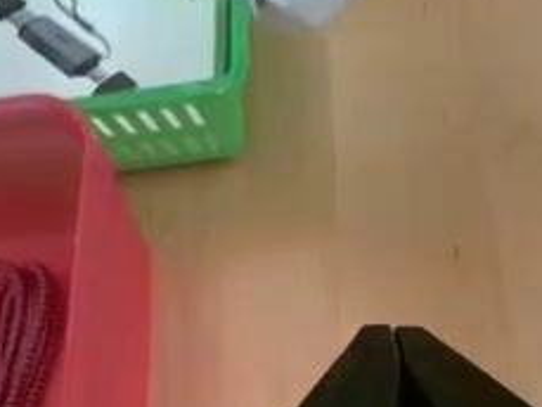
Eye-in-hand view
the surface at [320, 43] depth estimate (inches) = 10.8
lens-to-surface at [443, 110] distance (inches) = 10.0
the surface at [15, 65] range from camera (inches) = 10.8
